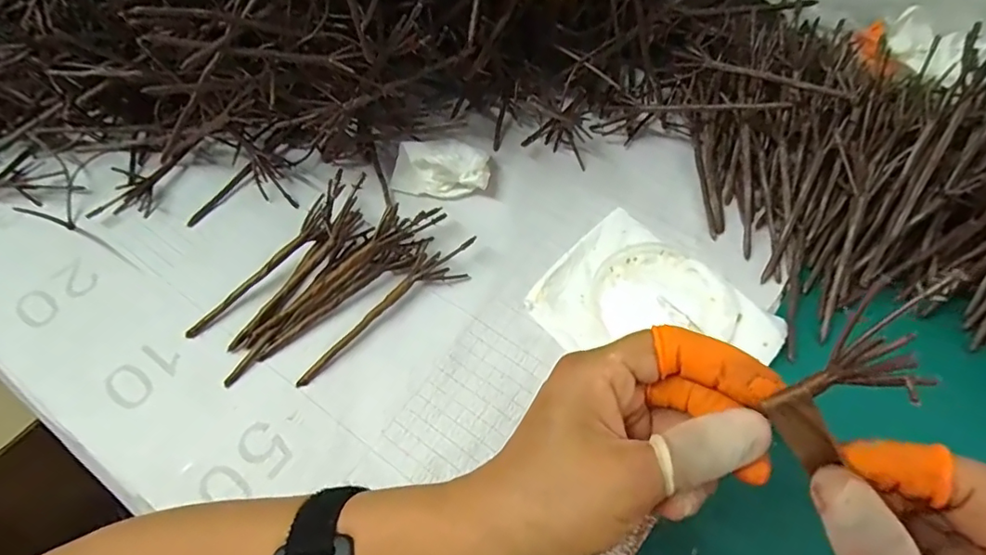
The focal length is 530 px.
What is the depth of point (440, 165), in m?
0.38
